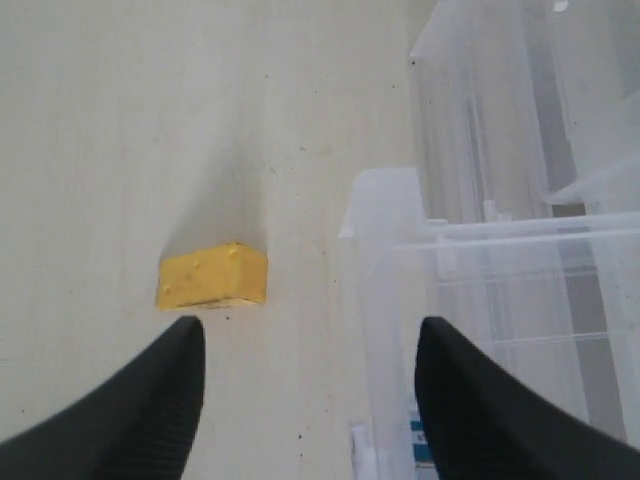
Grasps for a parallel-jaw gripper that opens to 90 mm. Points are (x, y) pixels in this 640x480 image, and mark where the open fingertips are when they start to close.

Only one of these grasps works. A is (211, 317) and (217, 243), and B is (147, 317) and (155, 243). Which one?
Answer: A

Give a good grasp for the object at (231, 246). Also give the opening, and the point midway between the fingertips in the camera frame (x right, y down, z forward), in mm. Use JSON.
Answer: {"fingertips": [[211, 324], [213, 236]], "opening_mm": 58, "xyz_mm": [-69, 39, 322]}

